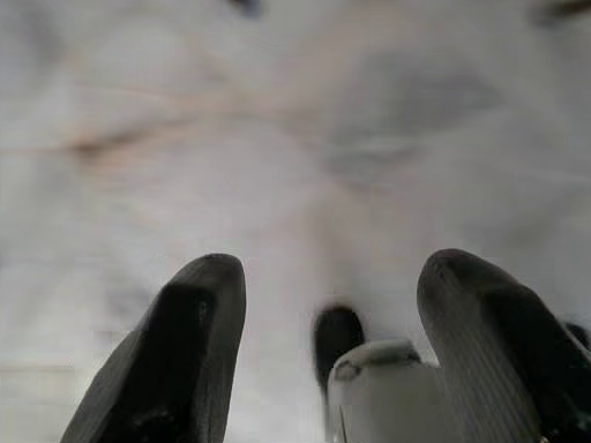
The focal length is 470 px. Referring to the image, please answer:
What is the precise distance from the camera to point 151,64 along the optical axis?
0.75m

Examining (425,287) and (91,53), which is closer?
(425,287)

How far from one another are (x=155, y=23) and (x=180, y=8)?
0.05 metres

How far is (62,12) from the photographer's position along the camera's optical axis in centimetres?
77.7

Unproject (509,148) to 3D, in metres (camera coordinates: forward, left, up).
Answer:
(0.701, -0.321, 0.109)

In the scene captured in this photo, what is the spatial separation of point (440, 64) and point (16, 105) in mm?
676

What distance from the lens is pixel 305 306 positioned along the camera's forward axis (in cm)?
65.6

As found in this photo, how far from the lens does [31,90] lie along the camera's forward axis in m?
0.77

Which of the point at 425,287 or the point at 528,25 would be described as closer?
the point at 425,287

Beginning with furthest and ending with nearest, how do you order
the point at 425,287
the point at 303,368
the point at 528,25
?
the point at 528,25 → the point at 303,368 → the point at 425,287

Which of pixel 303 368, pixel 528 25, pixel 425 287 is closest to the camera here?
pixel 425 287

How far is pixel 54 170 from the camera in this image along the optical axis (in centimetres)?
74.3

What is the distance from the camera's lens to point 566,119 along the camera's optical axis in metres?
0.71

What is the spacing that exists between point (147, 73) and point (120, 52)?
5.9 cm

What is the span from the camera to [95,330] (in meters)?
0.67

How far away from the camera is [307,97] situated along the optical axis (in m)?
0.72

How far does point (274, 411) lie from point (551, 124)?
1.931 feet

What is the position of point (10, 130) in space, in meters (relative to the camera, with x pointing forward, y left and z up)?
(0.762, 0.458, 0.146)

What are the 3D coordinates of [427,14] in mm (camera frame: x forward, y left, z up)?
(729, -204, 319)

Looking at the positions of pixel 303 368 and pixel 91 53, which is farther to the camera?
pixel 91 53

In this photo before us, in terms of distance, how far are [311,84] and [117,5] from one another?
34.4cm

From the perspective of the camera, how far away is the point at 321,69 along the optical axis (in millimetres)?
722

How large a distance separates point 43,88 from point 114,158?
0.18 meters
